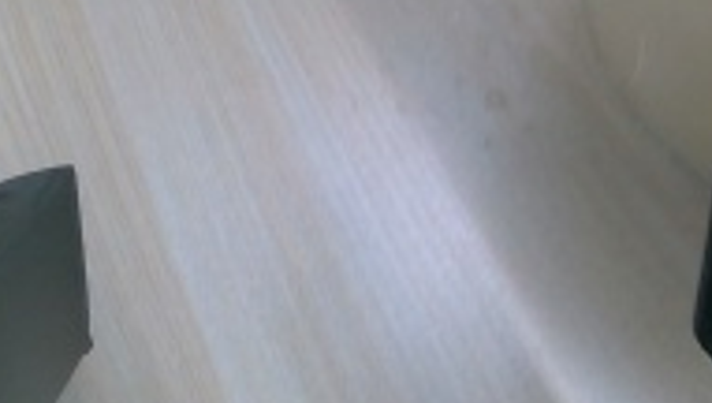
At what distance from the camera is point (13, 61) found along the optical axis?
0.178 metres

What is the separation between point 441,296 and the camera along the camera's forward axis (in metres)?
0.154

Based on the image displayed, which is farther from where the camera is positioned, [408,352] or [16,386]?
[408,352]

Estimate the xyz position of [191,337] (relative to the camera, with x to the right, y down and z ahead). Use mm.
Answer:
(-31, 25, 151)

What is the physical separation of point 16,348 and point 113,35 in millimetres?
123

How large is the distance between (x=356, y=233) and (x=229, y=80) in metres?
0.045

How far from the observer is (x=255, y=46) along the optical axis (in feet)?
0.584

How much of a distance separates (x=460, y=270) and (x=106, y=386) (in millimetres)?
69

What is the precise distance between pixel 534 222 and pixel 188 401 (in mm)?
73

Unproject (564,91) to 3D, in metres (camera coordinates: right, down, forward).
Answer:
(0.044, -0.023, 0.172)

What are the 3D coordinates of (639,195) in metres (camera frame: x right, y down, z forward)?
(0.055, -0.001, 0.161)

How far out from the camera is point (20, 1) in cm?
18.5

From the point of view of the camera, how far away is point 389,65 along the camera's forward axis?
6.89 inches

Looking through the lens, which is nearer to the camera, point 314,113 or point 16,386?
point 16,386

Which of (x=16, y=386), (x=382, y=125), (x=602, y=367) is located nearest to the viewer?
(x=16, y=386)

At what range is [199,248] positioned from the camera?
0.158m

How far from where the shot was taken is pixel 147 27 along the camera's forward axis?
18.0 centimetres

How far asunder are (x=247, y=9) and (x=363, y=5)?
2.6cm

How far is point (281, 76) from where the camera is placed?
0.174 meters

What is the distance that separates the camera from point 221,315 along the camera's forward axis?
0.153 m

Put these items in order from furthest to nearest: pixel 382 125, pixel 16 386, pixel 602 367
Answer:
pixel 382 125, pixel 602 367, pixel 16 386

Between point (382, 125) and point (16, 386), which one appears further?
point (382, 125)
